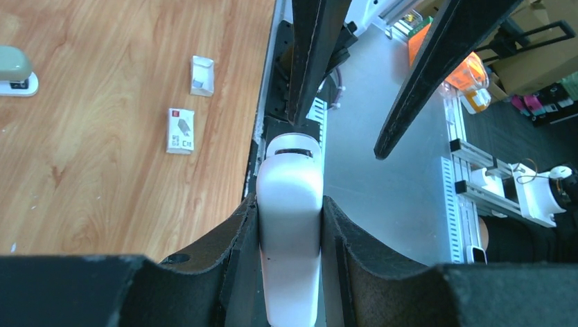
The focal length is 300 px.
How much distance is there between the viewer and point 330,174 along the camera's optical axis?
19.71 inches

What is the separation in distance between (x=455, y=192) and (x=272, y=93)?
1.632 feet

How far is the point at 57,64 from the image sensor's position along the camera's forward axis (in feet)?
1.115

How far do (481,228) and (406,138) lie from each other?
337 millimetres

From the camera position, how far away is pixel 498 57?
94.99 inches

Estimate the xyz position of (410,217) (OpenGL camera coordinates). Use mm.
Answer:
(238, -105, -579)

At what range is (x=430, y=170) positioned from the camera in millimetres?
662

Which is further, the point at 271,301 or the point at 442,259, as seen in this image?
the point at 442,259

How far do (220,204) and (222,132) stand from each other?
0.333ft

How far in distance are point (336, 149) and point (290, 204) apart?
0.414 m

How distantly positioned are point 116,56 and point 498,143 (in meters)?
3.368

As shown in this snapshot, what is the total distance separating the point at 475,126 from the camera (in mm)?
2711

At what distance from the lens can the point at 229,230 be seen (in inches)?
3.81

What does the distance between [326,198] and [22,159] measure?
1.069 ft

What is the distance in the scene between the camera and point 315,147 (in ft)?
0.535

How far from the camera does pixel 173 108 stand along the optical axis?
1.300ft

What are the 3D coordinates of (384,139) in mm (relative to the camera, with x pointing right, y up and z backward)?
(39, 10, -123)

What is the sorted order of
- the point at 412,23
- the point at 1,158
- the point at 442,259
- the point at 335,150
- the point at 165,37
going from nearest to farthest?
the point at 1,158, the point at 165,37, the point at 335,150, the point at 442,259, the point at 412,23

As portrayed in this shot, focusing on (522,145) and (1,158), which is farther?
(522,145)

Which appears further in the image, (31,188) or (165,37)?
(165,37)

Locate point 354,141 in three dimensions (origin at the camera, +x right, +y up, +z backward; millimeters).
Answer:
(122, 40, -557)

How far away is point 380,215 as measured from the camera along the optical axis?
21.13 inches

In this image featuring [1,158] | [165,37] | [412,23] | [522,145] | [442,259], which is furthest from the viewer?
[522,145]
